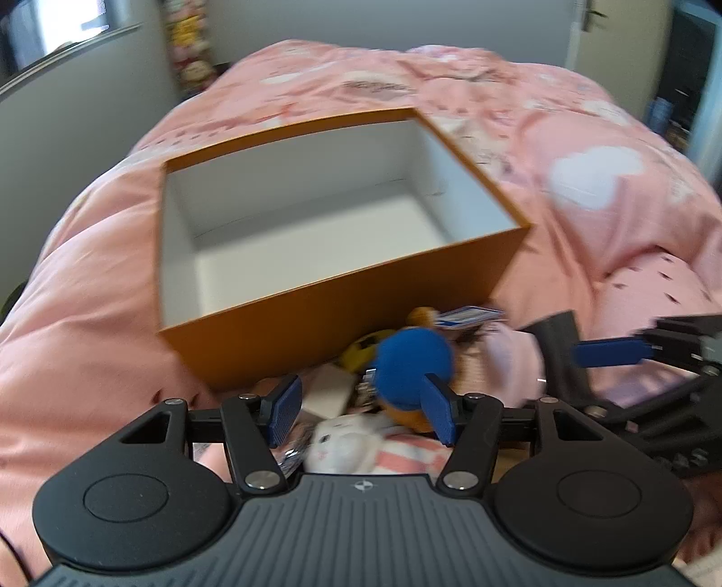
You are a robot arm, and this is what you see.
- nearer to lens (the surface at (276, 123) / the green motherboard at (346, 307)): Not found.
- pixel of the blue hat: (413, 361)
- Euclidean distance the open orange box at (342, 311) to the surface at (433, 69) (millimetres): 818
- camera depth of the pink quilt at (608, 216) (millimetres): 307
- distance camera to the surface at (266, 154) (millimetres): 331
